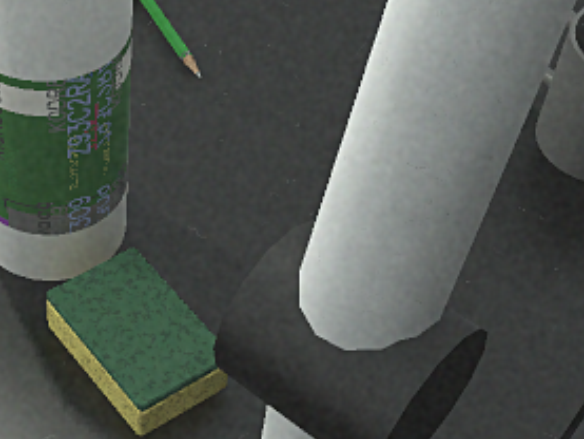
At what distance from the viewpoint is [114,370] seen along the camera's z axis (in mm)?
730

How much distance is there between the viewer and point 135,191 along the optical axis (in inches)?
33.62

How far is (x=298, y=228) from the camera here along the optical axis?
54.1 centimetres

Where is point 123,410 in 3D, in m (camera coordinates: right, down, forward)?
(-0.088, 0.100, 0.740)

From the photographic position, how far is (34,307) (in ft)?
2.59

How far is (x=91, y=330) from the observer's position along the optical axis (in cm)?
74.5

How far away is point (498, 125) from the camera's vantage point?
1.492 feet

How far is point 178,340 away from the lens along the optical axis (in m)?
0.75

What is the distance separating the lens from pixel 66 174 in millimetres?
739

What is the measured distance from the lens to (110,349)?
738 millimetres
